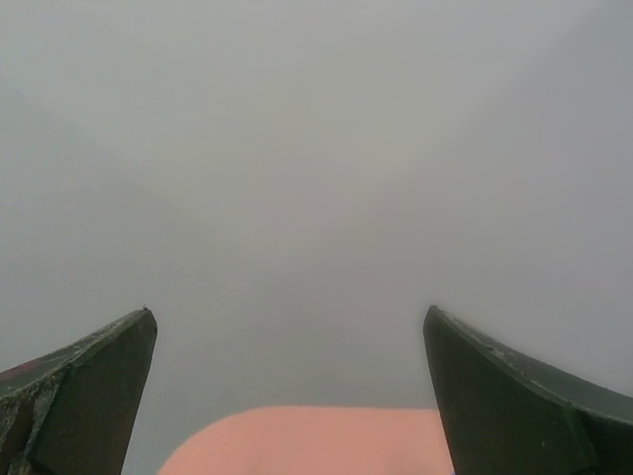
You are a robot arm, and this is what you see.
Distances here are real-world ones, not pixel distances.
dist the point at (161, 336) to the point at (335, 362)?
About 23.3 cm.
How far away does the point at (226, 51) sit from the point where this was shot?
Somewhere near 49.2 cm.
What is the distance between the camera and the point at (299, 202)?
Depth: 54.6 cm.
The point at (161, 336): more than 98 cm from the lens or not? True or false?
False.
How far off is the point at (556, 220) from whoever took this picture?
About 56.7 cm.
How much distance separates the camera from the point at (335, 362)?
Approximately 61.0 cm.
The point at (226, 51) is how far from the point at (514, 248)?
Somewhere around 41.3 cm.
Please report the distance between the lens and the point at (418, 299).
Close to 59.0 cm.
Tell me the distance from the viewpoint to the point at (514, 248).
About 57.6 cm.
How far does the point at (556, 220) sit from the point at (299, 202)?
Approximately 31.6 cm.
